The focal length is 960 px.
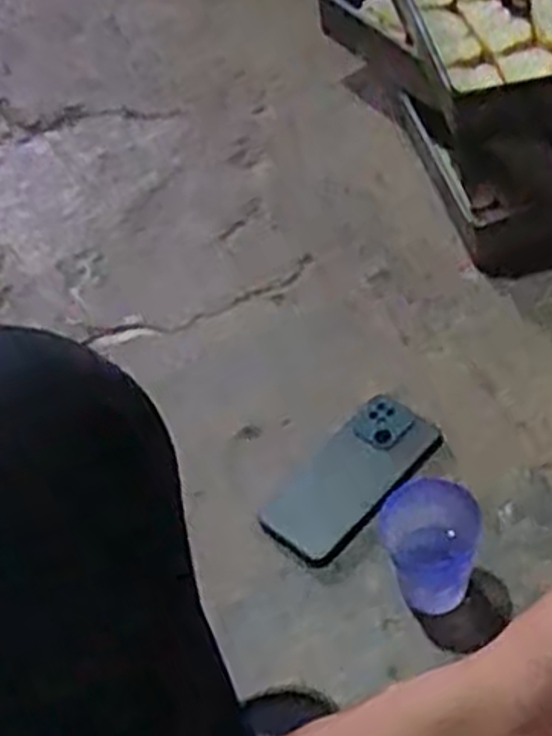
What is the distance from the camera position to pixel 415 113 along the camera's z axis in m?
1.066

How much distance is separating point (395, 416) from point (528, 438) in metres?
0.125

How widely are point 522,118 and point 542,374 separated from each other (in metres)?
0.236

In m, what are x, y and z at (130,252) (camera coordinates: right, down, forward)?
(-0.155, -0.123, 1.133)

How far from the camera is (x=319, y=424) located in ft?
3.038

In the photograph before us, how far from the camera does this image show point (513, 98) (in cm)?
89.3

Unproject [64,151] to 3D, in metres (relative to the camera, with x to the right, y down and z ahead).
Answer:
(-0.243, -0.250, 1.250)

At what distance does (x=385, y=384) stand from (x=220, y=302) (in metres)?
0.217

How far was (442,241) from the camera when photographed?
1022mm

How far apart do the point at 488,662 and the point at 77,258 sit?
2.840ft

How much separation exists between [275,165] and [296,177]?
38 millimetres

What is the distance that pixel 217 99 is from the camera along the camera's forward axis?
4.324 feet

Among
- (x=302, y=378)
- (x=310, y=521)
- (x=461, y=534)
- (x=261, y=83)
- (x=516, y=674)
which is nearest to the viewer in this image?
(x=516, y=674)

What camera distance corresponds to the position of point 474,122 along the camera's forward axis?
916mm

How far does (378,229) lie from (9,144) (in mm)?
494

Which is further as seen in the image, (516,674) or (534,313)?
(534,313)

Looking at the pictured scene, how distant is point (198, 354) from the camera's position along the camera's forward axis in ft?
3.317

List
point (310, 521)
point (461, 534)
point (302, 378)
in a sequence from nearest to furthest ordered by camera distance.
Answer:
1. point (461, 534)
2. point (310, 521)
3. point (302, 378)

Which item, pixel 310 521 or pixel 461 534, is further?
pixel 310 521

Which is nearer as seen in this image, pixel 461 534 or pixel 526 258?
pixel 461 534

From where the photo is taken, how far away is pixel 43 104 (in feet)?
4.331

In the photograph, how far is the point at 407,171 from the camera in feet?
3.630

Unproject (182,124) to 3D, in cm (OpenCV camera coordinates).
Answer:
(-10.5, -28.7, 124.4)
